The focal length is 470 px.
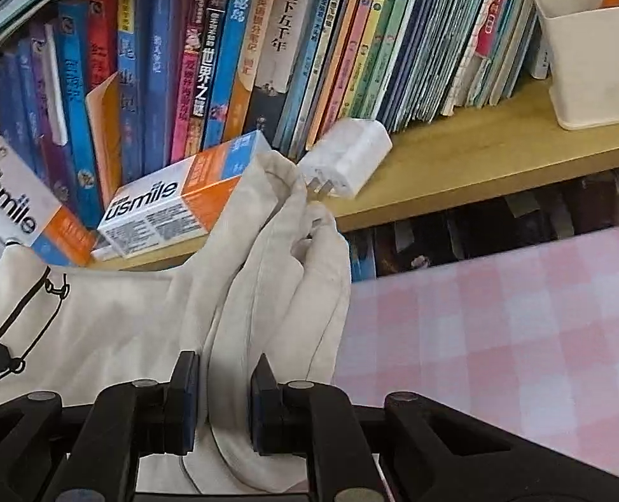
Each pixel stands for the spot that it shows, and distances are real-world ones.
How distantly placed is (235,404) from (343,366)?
0.514 ft

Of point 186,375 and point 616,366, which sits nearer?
point 186,375

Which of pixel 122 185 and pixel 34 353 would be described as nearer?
pixel 34 353

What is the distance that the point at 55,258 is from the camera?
0.384m

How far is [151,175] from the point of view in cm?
38.0

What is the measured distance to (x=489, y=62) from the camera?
0.284 metres

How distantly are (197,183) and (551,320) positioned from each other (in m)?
0.248

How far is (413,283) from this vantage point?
0.290m

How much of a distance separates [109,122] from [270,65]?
0.440 feet

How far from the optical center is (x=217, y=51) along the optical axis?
0.975 ft

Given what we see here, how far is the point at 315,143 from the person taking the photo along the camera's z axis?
0.323 meters

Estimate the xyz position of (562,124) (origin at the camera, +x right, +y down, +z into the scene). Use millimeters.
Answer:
(162, -77, 261)

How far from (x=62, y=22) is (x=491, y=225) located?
37.4 centimetres

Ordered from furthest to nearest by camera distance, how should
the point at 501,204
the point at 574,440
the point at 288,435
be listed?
the point at 501,204, the point at 574,440, the point at 288,435

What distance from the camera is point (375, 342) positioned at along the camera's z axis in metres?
0.274

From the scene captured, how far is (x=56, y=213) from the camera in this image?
0.387 meters

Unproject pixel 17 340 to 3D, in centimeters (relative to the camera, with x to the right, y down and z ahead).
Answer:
(-15.8, 5.0, 22.2)

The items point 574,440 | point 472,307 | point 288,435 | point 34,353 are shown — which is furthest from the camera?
point 472,307

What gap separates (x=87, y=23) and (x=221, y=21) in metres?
0.107

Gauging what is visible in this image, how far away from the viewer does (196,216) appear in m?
0.342

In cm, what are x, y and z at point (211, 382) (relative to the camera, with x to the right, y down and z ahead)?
(-2.7, 3.7, 12.7)

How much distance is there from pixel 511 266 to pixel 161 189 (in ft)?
0.834
